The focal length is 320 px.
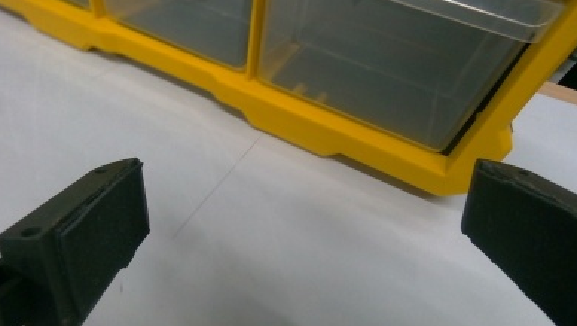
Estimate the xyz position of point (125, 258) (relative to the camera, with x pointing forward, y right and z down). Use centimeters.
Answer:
(6.7, -3.5, 2.0)

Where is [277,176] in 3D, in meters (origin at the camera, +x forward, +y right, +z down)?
(0.178, -0.006, 0.007)

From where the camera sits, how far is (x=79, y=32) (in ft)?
0.708

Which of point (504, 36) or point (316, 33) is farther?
point (316, 33)

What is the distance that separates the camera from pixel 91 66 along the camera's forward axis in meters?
0.219

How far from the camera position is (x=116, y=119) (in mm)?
187

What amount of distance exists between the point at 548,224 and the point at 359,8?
4.33 inches

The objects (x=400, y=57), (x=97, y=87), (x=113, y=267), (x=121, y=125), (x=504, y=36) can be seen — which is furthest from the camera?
(x=97, y=87)

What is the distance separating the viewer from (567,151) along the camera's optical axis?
0.804ft

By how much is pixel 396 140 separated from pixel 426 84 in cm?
3.5

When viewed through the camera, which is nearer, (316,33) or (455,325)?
(455,325)

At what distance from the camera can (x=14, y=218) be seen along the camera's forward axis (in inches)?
5.33

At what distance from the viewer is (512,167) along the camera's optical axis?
8.6 centimetres

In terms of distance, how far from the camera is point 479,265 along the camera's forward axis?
159 mm

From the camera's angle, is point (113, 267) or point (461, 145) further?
point (461, 145)

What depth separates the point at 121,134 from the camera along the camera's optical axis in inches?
7.07

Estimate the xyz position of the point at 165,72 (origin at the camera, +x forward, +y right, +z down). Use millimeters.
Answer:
(210, -81, -60)

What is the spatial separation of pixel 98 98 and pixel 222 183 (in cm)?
10.3

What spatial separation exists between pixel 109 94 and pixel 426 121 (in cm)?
18.8

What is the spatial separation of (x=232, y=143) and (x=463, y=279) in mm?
137

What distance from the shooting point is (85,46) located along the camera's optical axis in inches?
8.80

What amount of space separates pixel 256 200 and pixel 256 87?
6.8cm

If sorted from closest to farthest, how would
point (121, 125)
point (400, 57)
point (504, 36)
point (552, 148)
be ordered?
point (504, 36), point (400, 57), point (121, 125), point (552, 148)
